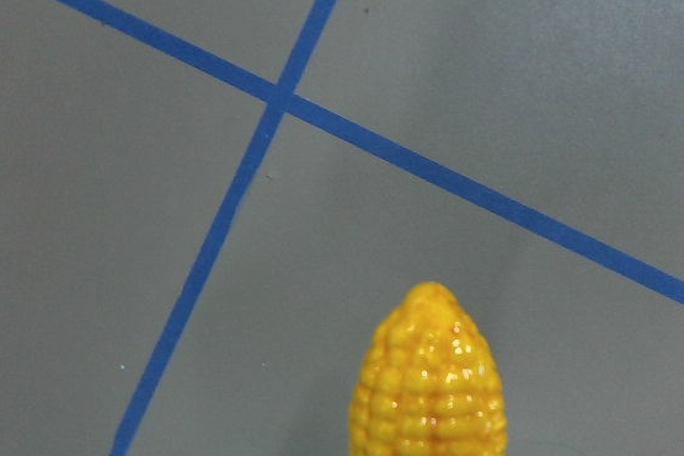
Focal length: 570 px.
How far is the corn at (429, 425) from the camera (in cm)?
14.9
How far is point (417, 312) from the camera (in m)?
0.154
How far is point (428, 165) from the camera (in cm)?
28.4
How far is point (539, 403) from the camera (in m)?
0.286
